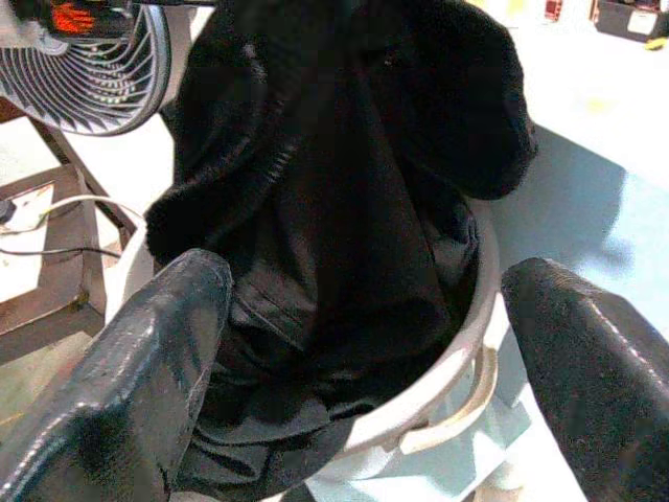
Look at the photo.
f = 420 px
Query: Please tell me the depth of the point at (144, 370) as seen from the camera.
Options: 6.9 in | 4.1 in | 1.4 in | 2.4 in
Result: 2.4 in
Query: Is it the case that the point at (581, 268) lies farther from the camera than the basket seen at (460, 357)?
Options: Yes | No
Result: Yes
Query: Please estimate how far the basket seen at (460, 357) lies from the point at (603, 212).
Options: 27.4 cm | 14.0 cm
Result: 14.0 cm
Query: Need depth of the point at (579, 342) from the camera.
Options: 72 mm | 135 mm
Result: 72 mm
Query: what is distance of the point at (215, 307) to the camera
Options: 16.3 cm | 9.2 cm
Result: 9.2 cm
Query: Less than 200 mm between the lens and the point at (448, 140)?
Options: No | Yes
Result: No
